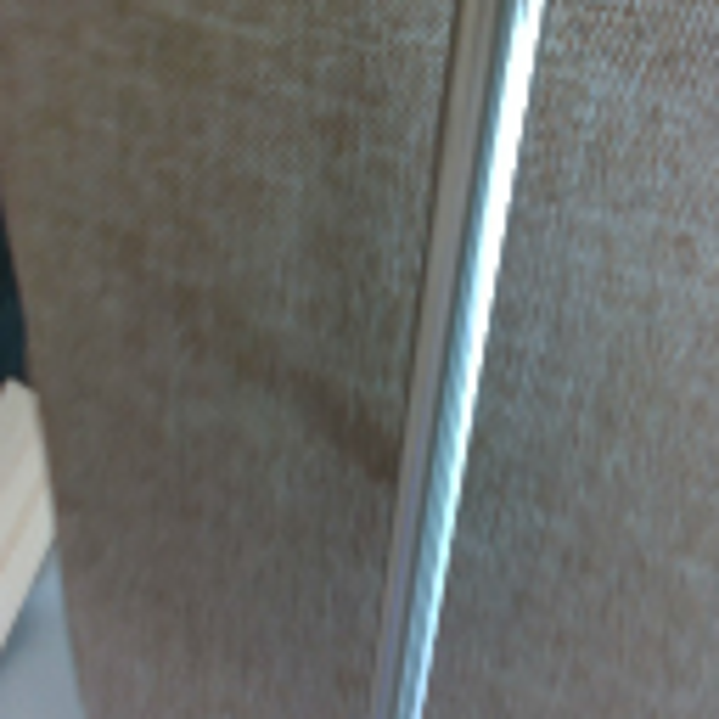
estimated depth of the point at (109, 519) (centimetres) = 18
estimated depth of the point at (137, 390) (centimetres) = 16
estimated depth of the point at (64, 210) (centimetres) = 14
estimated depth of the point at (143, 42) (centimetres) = 12
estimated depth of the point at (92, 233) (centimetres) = 14
